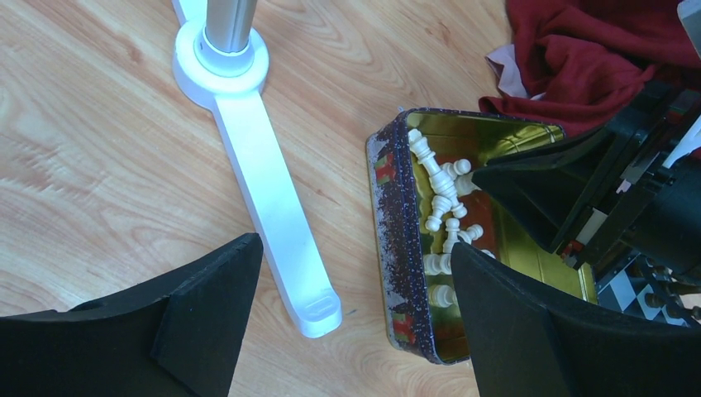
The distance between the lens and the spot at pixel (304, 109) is 270 mm.
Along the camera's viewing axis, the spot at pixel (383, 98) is 303 mm out.
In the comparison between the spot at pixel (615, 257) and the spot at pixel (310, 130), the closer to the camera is the spot at pixel (310, 130).
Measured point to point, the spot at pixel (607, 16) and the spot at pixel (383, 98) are 278 mm apart.
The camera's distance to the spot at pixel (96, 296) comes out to 195 mm.
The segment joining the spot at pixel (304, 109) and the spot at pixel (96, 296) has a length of 178 mm.
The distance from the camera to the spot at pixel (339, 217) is 265 mm.
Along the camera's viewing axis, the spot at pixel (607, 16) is 376 mm out.
